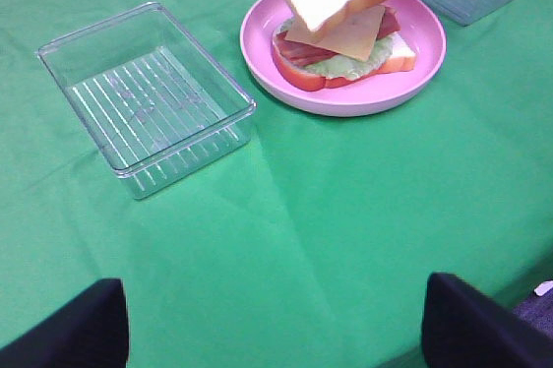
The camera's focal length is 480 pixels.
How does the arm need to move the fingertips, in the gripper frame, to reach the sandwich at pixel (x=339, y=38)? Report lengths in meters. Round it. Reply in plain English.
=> Should be 0.07 m to the right, 0.03 m up and 0.41 m forward.
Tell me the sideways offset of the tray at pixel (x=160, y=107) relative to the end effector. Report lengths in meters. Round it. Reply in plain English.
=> For the tray at pixel (x=160, y=107): 0.11 m to the left.
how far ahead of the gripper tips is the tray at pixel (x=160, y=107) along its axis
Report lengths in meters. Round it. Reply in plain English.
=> 0.38 m or so.
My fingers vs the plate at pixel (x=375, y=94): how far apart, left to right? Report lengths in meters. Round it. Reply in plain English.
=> It's 0.11 m to the right.
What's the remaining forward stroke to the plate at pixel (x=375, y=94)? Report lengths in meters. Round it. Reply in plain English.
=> Around 0.38 m to go.
